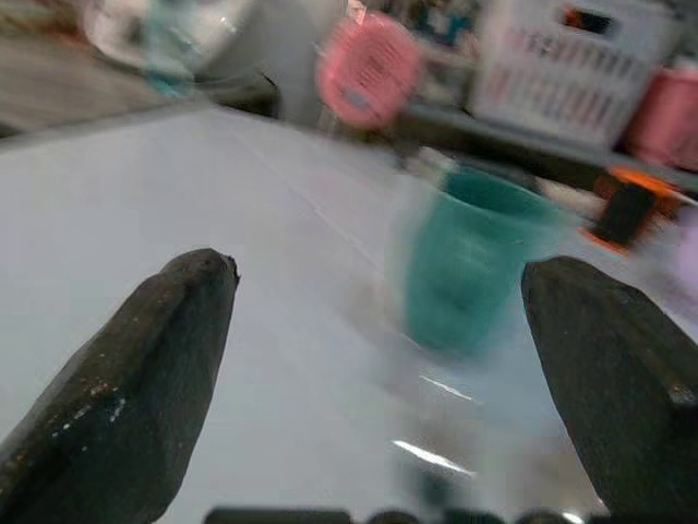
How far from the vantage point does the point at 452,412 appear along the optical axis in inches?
8.67

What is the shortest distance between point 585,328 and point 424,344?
0.183 meters

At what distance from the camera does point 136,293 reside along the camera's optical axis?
0.246 ft

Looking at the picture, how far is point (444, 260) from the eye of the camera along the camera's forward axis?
22.5cm

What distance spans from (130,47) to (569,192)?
0.790m

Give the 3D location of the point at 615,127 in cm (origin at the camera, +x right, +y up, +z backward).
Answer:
(38.7, 18.4, -63.2)

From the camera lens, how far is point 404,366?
24.3 cm

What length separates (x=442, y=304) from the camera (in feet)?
0.755

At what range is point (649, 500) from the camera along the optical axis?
63mm

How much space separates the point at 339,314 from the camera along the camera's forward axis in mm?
271

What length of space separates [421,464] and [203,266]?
148mm

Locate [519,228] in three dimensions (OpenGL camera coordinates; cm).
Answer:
(7.9, 1.2, -20.1)

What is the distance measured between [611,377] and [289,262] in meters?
0.259

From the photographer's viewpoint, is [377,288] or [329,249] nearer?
[377,288]

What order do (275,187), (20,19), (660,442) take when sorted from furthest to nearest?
(20,19)
(275,187)
(660,442)

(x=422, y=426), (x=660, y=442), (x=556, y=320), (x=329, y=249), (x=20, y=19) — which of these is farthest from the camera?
(x=20, y=19)

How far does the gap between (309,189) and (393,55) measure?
284 mm

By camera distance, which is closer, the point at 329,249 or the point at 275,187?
the point at 329,249

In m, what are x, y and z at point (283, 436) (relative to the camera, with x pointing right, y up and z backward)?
(-0.027, -0.077, -0.185)

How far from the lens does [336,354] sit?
0.239 metres

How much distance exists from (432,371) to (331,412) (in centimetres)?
6.9

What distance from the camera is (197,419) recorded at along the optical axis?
0.079 m

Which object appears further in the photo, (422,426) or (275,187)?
(275,187)
